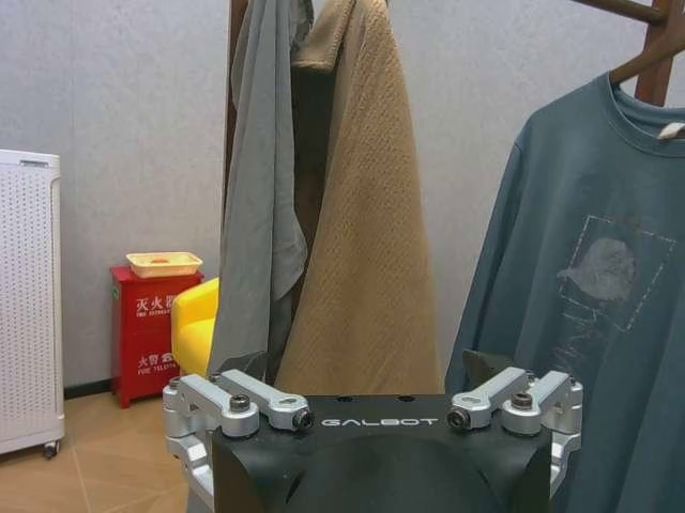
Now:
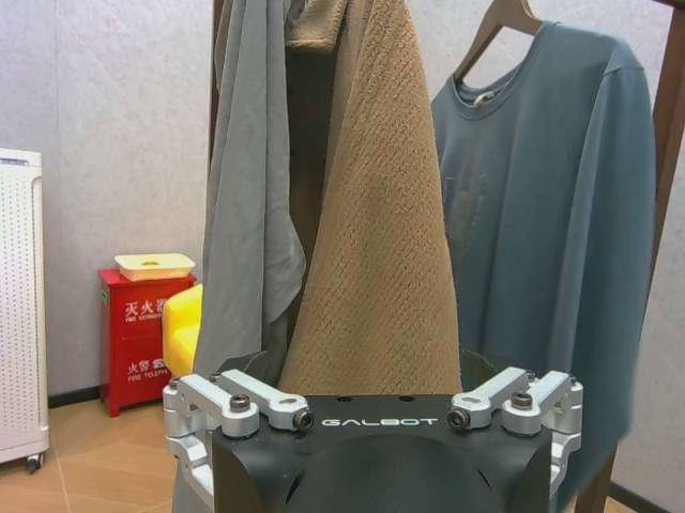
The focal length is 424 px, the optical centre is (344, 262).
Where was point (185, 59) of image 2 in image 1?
[194, 64]
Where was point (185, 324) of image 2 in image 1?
[193, 320]
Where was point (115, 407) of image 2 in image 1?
[125, 399]
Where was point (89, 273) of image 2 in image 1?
[101, 270]
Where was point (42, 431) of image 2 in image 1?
[58, 419]
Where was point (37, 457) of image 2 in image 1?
[54, 444]
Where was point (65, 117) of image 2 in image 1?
[80, 120]
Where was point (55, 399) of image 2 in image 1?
[69, 391]
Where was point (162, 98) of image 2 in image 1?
[171, 103]
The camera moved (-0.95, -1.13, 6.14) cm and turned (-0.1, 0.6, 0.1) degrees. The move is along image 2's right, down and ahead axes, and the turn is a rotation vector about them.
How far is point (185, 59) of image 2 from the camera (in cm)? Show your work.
Same point in image 1: (194, 64)
Lens distortion: small
With the camera's turn undone = (194, 64) rotated by (0.1, -0.6, -0.1) degrees = (189, 63)
Parallax in x = 189 − 185 = 4 px, too small to triangulate
Estimated depth ≈ 177.8 cm
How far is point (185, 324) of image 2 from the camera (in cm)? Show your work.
Same point in image 1: (193, 320)
Lens distortion: small
With the camera's turn undone = (193, 320) rotated by (0.1, -0.6, -0.1) degrees = (188, 320)
Parallax in y = 320 − 324 = -4 px, too small to triangulate
Estimated depth ≈ 155.4 cm
